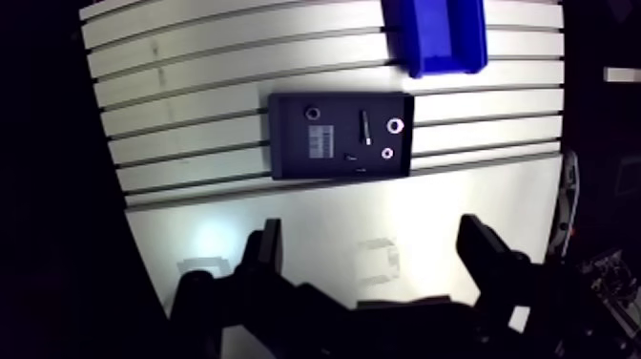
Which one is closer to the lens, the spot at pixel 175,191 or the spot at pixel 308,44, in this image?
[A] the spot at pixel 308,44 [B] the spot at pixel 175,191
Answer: A
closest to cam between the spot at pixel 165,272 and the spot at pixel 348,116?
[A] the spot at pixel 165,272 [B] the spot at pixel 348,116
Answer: B
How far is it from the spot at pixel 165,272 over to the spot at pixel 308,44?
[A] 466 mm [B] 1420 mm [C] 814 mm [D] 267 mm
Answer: A
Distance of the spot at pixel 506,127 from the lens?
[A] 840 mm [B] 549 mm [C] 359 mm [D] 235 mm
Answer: B
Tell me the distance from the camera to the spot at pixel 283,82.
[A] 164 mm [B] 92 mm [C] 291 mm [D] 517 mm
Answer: D
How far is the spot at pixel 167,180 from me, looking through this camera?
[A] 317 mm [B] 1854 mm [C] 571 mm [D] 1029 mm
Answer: C
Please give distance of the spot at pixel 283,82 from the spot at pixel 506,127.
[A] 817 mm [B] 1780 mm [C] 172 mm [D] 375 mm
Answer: D
